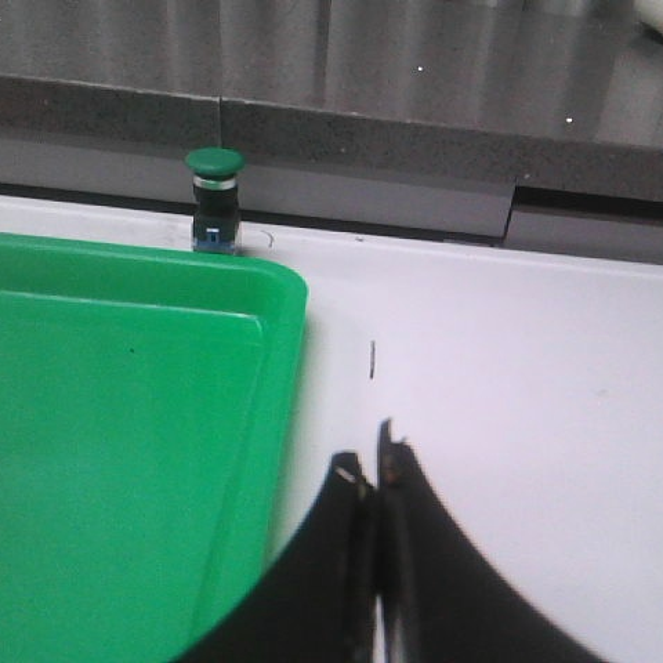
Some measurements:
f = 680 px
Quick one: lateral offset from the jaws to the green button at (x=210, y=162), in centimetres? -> left by 10.2 cm
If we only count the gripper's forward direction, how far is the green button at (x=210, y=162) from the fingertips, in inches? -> roughly 13.6 in
